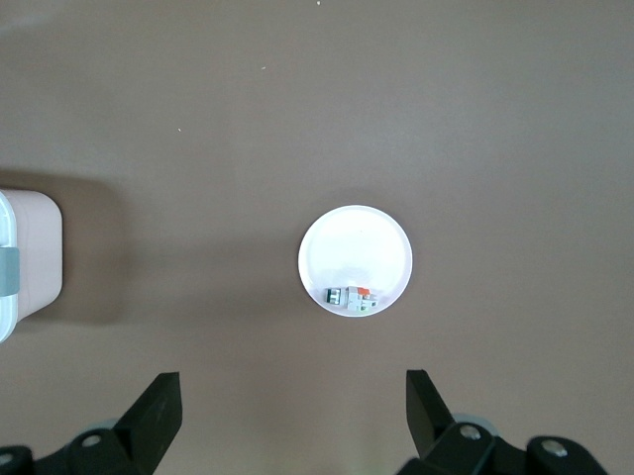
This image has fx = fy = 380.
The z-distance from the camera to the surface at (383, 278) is 638 millimetres.
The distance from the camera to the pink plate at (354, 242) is 632 millimetres.
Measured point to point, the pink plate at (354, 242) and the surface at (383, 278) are 78 millimetres apart.
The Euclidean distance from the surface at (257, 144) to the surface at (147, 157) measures 184 millimetres.
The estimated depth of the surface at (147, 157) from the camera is 628 millimetres.
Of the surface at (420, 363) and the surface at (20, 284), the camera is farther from the surface at (420, 363).
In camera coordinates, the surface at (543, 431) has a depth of 671 millimetres.
